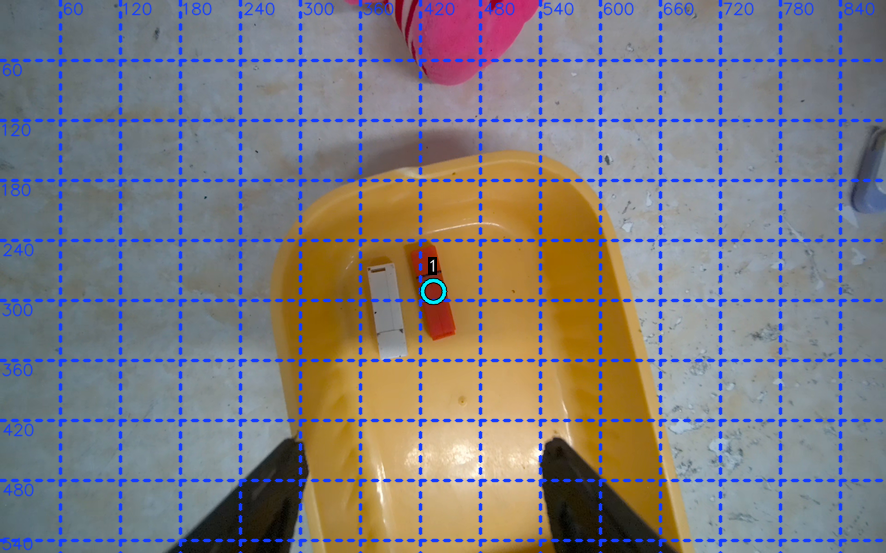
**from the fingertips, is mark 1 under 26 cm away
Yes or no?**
yes

